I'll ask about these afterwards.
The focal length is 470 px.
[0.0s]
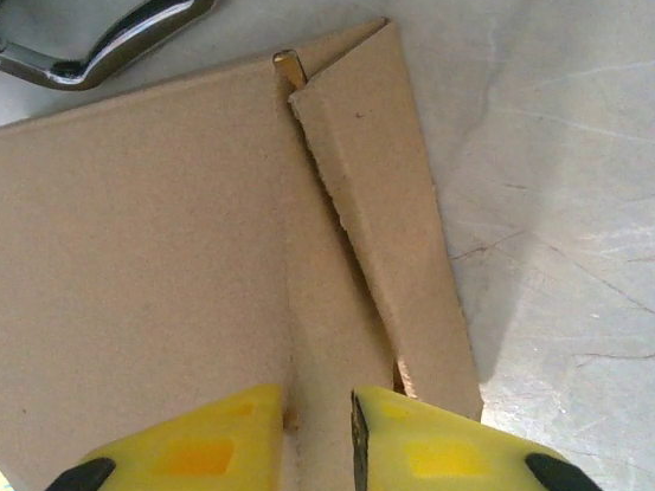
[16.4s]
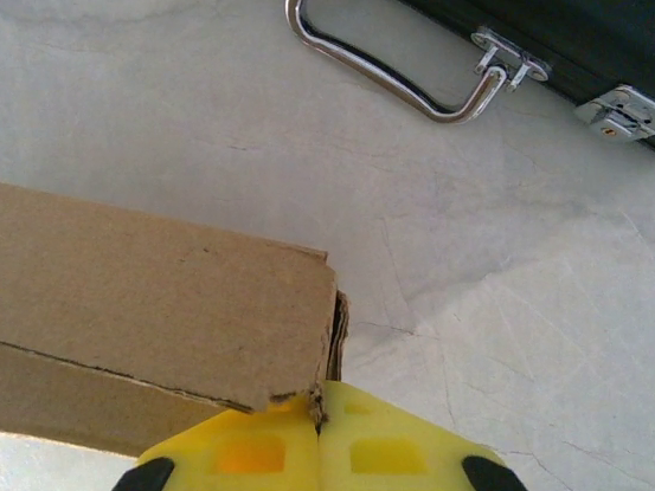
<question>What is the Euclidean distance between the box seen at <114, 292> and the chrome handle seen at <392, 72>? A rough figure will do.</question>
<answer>~0.17 m</answer>
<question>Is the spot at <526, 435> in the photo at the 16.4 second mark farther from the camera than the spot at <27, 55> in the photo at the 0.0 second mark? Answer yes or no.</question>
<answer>yes</answer>
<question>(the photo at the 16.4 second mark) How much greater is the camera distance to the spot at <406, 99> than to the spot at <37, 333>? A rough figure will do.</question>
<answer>~0.14 m</answer>
